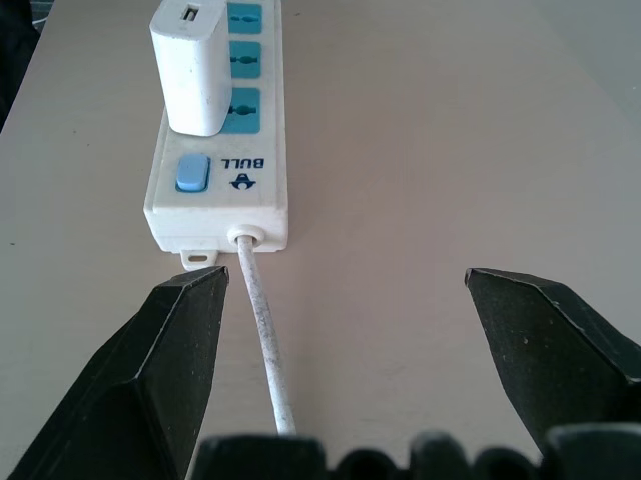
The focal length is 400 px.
Prompt: What's the range from the camera to the spot at [617, 212]?
(A) 12 cm
(B) 24 cm
(C) 3 cm
(D) 5 cm
Response: B

Prompt: the spot at [53, 62] or the spot at [274, 427] nearer to camera
(A) the spot at [53, 62]
(B) the spot at [274, 427]
Response: B

Prompt: Compared with the spot at [253, 23], is the spot at [58, 377] closer to the camera?
(A) Yes
(B) No
Response: A

